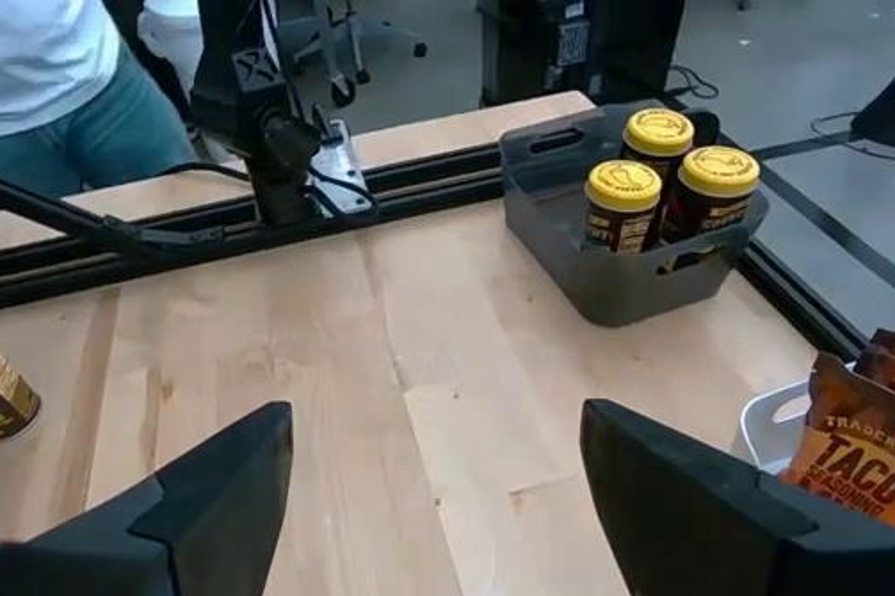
to point at the carried packet at column 870, row 459 how must the gripper move in left right and up down
Answer: Right 21.6 cm; down 9.7 cm
If the end effector travels 5 cm straight along where it's pointed, does it stop short of the carried packet at column 870, row 459?
Answer: Yes
How far away is the dark bin at column 621, row 290 from the hand's fingertips?
Answer: 35.9 cm
